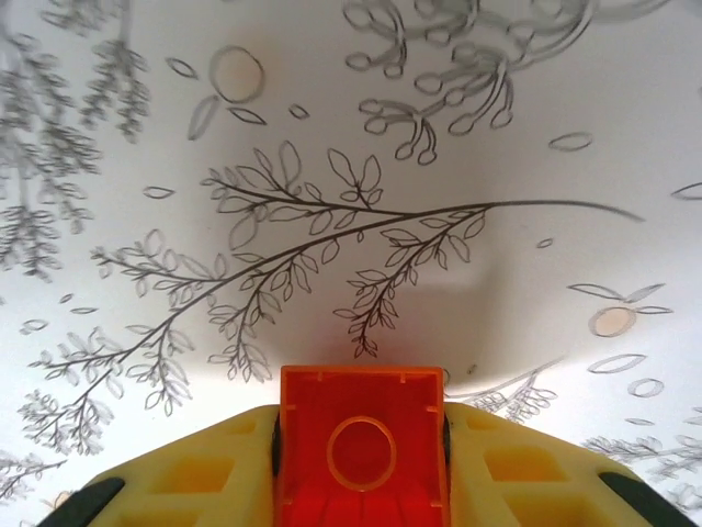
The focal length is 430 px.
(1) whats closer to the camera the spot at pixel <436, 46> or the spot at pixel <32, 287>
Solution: The spot at pixel <436, 46>.
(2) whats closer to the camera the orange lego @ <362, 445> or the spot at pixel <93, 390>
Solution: The orange lego @ <362, 445>.
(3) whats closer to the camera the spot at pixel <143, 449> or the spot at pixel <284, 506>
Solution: The spot at pixel <284, 506>.
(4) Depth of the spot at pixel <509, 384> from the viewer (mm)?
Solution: About 101 mm.
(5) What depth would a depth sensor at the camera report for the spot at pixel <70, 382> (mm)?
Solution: About 109 mm.
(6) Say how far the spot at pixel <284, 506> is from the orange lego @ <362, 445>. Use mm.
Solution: About 19 mm.
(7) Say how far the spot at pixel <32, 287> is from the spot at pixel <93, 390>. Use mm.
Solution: About 32 mm.
